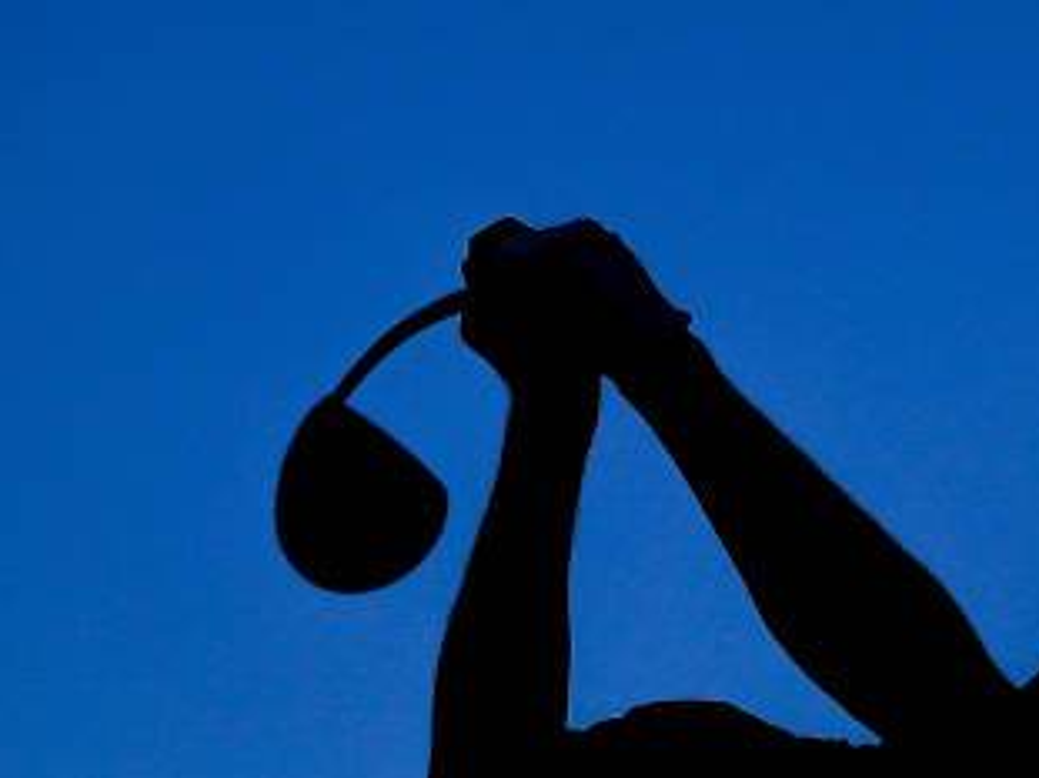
From the lens, the golf club is about 1.84 m away.
